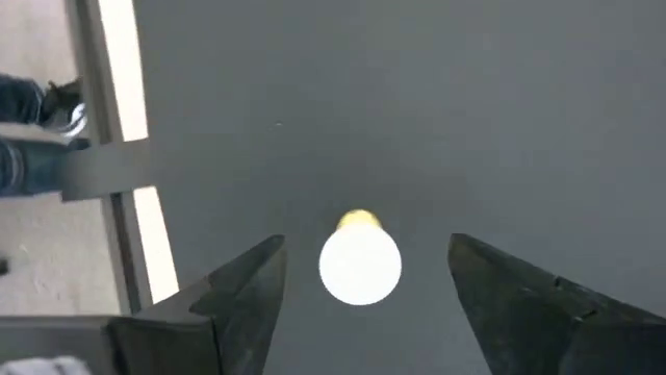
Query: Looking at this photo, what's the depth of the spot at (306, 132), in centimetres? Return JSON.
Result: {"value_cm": 16.9}
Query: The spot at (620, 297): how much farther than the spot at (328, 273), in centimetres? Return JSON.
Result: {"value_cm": 5.5}
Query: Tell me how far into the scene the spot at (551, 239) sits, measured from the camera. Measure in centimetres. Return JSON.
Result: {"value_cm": 16.5}
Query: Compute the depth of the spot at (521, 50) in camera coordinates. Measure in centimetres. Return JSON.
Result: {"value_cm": 16.0}
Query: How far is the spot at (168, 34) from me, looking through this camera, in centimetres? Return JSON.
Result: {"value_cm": 16.9}
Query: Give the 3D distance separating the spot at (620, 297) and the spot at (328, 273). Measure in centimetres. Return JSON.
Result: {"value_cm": 15.7}
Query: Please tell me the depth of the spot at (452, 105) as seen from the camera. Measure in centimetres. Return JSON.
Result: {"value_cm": 16.3}
